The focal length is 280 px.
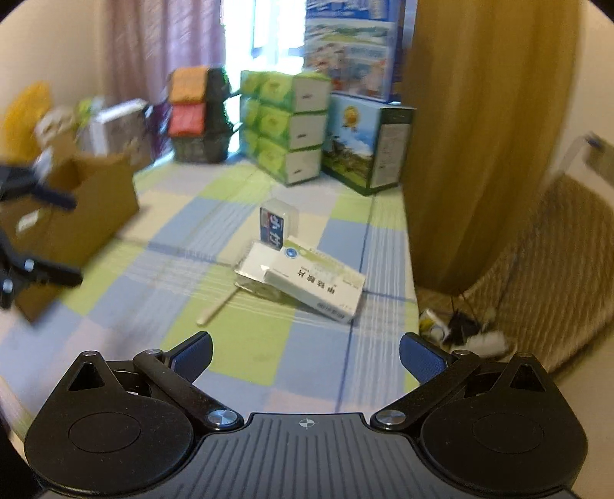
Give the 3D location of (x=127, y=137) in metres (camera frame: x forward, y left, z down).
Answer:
(0.586, 0.464, -0.333)

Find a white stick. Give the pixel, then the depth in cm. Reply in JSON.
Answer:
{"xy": [215, 307], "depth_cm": 37.6}

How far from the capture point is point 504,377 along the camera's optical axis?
0.211 feet

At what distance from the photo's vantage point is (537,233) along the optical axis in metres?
0.581

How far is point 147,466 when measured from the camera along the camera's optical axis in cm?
3.5

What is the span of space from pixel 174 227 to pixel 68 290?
0.240 meters

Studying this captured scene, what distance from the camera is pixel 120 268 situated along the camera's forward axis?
1.376 feet

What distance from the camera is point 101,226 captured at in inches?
16.93

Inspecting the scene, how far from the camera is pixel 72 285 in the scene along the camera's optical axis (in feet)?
0.546

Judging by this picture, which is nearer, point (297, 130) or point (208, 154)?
point (297, 130)

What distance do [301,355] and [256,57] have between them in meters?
1.829

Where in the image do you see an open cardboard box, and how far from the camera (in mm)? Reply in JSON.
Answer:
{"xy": [77, 215], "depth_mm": 363}

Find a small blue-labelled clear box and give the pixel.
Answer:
(277, 225)

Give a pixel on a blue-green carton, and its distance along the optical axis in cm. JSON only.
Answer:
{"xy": [365, 142], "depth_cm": 55.9}

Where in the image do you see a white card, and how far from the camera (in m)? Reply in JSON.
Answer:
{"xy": [255, 269], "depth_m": 0.390}

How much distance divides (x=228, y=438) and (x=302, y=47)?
733mm

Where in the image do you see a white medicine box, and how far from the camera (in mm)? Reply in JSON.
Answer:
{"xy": [317, 286], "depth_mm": 366}

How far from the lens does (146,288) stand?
39.3 centimetres

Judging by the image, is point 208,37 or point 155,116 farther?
point 208,37

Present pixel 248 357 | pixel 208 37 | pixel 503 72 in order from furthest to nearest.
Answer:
pixel 208 37 → pixel 503 72 → pixel 248 357

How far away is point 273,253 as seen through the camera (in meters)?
0.409

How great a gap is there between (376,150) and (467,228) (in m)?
0.467

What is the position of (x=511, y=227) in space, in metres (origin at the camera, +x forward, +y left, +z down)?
(0.769, -0.682, -0.127)
